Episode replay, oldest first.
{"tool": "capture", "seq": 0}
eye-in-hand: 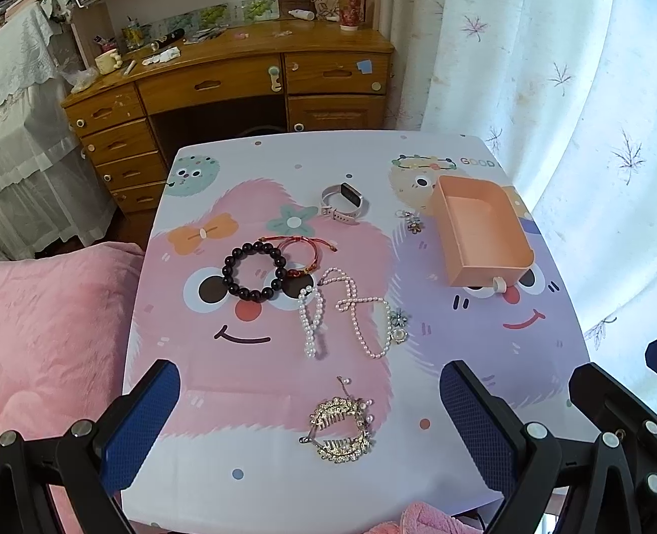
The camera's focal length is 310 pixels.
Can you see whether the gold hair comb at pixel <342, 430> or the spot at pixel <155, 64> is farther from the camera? spot at pixel <155, 64>
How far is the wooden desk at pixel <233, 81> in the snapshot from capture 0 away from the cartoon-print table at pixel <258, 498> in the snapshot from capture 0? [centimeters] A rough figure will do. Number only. 103
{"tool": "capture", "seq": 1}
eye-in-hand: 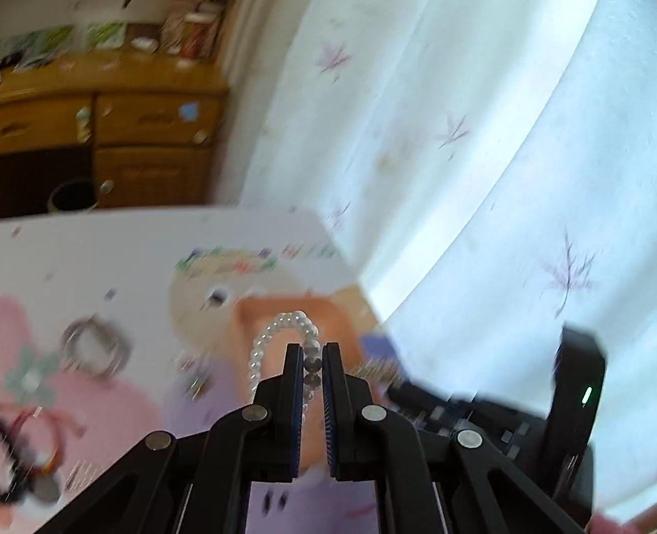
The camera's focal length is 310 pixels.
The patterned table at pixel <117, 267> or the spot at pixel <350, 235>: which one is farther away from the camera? spot at pixel <350, 235>
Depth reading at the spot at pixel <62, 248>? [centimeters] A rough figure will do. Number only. 28
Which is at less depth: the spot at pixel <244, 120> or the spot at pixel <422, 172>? spot at pixel <422, 172>
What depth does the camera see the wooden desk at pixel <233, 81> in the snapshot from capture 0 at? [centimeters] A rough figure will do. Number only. 82
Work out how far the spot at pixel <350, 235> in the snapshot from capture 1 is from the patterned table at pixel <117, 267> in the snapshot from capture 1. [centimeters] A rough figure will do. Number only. 33
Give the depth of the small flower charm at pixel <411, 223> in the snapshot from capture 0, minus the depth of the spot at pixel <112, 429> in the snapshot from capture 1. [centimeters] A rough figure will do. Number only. 26
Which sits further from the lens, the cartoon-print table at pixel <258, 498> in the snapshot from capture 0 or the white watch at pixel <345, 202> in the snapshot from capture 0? white watch
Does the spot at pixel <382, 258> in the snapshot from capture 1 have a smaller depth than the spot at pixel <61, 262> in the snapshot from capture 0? Yep
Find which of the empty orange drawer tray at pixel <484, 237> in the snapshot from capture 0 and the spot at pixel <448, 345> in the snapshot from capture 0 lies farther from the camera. empty orange drawer tray at pixel <484, 237> in the snapshot from capture 0
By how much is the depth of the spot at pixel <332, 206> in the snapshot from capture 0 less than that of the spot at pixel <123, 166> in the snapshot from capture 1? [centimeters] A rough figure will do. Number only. 23
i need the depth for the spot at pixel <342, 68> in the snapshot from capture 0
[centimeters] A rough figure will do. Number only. 83
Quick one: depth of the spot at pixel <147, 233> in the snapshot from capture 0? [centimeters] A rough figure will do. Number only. 121
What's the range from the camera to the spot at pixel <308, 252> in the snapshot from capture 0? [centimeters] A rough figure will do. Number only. 43
